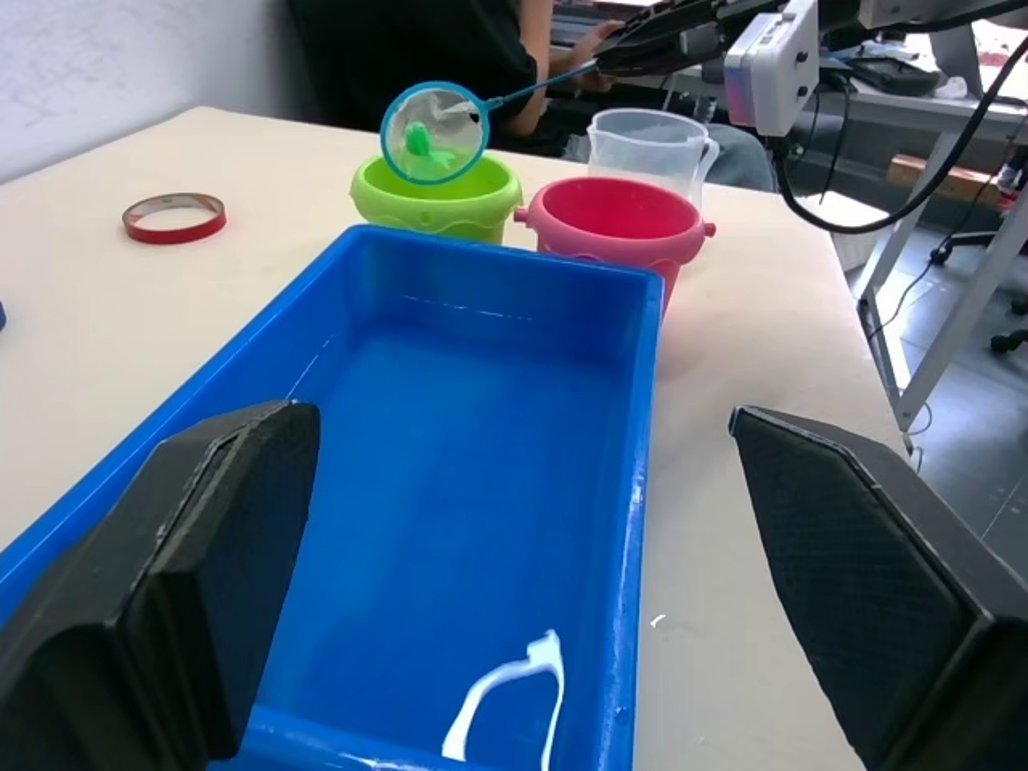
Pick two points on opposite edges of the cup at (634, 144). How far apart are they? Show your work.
Real size: about 10.4 cm
Edge pixels: (589, 130), (709, 168)
Size in pixels = sqrt((709 - 589)^2 + (168 - 130)^2) = 126 px
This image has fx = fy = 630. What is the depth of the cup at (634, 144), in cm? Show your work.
Depth = focal length * real size / size in pixels = 630 * 10.4 / 126 = 52.0 cm
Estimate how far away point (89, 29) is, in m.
0.71
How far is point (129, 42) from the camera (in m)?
0.75
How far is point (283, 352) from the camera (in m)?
0.33
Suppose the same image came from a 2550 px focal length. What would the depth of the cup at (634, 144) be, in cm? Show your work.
Depth = focal length * real size / size in pixels = 2550 * 10.4 / 126 = 210.5 cm
